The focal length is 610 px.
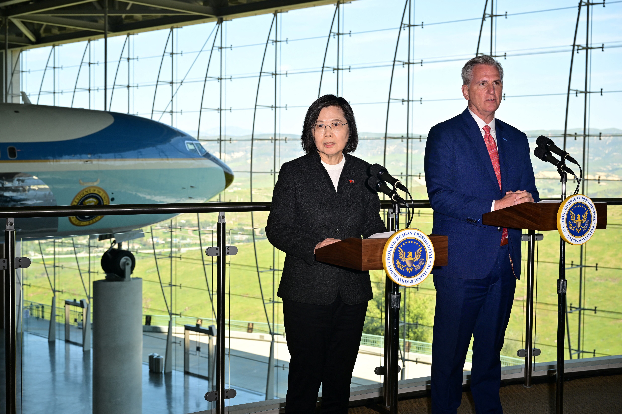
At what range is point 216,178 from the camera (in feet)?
35.0

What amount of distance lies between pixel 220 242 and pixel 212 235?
0.21 feet

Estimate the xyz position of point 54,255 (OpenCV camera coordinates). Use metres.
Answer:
(-1.98, 0.37, 4.68)

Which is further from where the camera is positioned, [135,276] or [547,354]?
[135,276]

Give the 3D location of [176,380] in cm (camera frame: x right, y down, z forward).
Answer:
(-84, 109, 381)

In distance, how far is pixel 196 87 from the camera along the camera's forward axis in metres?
16.2

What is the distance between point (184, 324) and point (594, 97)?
412 inches

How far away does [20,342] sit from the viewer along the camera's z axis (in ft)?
7.05

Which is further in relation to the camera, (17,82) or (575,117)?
(17,82)

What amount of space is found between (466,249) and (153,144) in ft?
26.5

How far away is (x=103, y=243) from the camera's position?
3.10 metres

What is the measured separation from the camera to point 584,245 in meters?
14.0

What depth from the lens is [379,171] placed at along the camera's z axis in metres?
1.68

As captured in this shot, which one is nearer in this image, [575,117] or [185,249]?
[185,249]

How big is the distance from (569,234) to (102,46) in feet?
56.8

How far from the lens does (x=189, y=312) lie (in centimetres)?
436

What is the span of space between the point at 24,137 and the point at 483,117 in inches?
278

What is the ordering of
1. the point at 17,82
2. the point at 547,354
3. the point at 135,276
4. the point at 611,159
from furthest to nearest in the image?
the point at 17,82
the point at 611,159
the point at 135,276
the point at 547,354

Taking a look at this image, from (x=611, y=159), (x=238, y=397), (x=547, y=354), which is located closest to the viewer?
(x=238, y=397)

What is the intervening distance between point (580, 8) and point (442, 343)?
444 inches

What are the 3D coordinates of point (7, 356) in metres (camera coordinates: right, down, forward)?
(-1.00, 0.50, 2.01)

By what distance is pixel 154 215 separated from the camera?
8148 mm

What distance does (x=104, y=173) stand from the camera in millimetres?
8703
